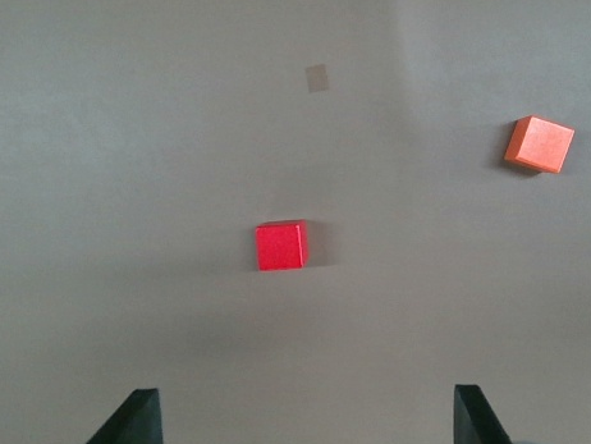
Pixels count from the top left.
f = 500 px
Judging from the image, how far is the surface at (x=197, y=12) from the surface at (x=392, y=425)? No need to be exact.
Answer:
54 cm
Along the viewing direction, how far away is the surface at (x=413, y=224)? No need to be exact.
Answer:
57 cm
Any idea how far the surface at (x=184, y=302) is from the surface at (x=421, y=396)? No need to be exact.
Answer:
31 cm
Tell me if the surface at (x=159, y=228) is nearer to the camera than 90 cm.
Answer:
yes
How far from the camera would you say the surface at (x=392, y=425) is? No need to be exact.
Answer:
60 cm
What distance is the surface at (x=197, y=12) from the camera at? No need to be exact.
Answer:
57 cm
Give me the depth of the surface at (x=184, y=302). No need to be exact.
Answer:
62 cm
